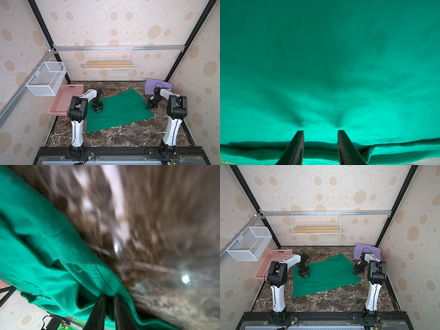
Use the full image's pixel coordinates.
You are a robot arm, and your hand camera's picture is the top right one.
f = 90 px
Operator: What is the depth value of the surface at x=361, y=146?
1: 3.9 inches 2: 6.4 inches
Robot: 2
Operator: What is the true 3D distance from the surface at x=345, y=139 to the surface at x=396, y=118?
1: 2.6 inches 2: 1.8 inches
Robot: 1
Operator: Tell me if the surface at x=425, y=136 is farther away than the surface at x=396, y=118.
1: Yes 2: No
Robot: 1
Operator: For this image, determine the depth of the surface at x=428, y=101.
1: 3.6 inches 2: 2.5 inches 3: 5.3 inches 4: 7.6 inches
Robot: 1
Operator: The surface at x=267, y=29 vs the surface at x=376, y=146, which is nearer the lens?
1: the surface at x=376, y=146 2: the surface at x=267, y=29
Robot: 2
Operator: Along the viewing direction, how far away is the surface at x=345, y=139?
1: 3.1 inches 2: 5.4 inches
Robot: 1
